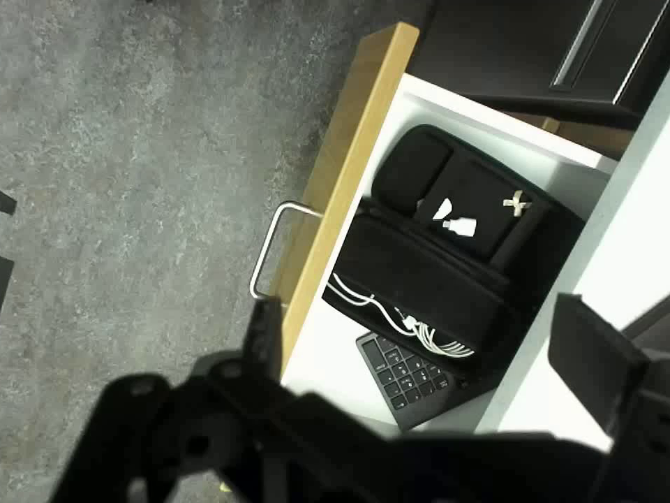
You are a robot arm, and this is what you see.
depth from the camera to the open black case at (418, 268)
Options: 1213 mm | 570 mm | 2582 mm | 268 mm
570 mm
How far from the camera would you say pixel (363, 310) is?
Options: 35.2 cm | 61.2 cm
61.2 cm
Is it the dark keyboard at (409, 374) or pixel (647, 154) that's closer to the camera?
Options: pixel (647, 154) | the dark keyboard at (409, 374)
pixel (647, 154)
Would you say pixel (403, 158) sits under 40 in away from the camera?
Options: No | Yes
Yes
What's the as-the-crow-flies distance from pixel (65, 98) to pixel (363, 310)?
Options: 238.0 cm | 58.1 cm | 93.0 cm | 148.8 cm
93.0 cm
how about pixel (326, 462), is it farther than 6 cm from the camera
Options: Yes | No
Yes
